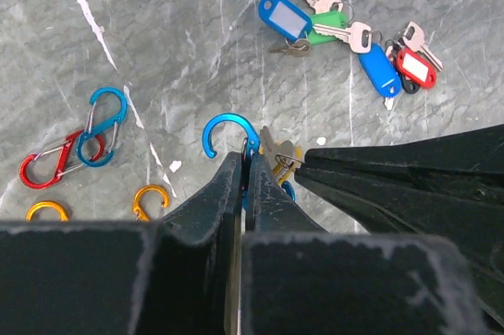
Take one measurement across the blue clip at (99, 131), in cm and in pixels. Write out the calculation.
Actual size ≈ 5.2 cm
Edges: (90, 166), (113, 87)
Apparent size = √((113 − 90)² + (166 − 87)²) = 82 px
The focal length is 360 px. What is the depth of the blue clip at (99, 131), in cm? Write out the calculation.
Depth = focal length × actual size / apparent size = 360 × 5.2 / 82 = 22.8 cm
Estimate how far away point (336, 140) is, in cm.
28.8
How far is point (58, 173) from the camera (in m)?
0.22
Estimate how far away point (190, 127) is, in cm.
25.3
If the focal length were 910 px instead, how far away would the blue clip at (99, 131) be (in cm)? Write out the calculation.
Depth = focal length × actual size / apparent size = 910 × 5.2 / 82 = 57.7 cm
